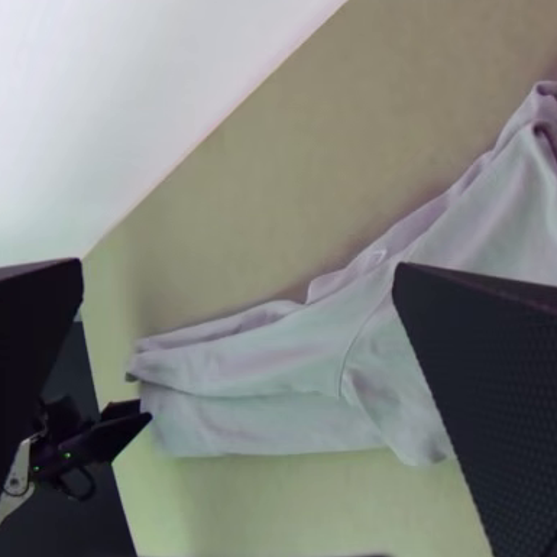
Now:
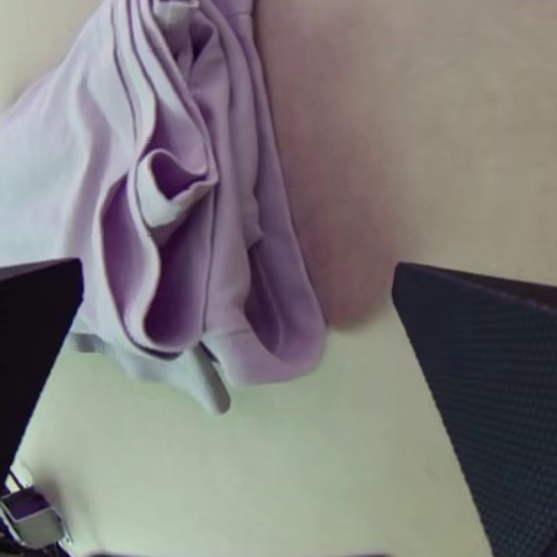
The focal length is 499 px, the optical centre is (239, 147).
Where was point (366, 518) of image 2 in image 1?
[421, 532]
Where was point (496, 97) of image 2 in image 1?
hidden
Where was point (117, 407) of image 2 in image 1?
[271, 508]
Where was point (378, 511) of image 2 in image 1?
[426, 526]
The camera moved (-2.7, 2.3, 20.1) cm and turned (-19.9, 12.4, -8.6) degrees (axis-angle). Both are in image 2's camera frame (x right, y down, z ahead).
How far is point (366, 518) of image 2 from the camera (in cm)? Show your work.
Same point in image 1: (421, 532)
Lens distortion: too large to triangulate
Depth by eye ≈ 16.8 cm
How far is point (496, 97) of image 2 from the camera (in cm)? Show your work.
Same point in image 1: hidden, so can't triangulate
Depth by eye ≈ 13.2 cm
